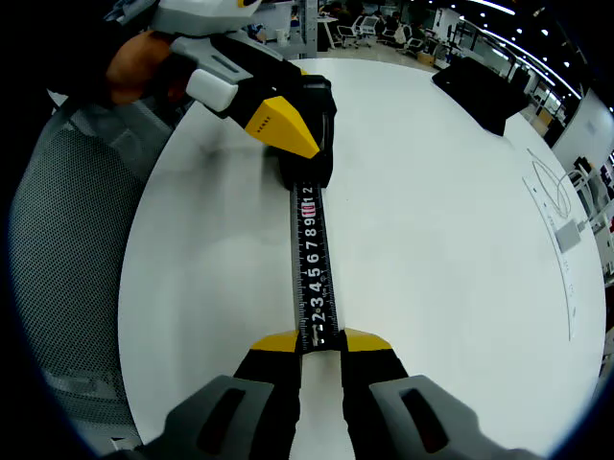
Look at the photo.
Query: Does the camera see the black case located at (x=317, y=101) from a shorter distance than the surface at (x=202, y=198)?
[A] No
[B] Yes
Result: B
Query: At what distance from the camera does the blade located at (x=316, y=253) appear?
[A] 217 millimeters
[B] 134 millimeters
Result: B
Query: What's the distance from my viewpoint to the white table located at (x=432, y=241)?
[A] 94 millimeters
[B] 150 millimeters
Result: B
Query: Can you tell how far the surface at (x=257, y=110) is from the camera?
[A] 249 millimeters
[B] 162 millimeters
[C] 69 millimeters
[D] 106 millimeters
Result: D
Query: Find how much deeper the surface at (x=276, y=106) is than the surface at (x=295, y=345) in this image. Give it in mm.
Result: 20 millimeters.
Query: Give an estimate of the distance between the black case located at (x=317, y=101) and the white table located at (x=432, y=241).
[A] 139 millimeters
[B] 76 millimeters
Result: A
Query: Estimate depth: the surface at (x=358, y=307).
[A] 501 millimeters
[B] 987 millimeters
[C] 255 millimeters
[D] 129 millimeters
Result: D
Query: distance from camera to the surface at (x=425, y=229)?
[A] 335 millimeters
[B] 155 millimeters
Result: B
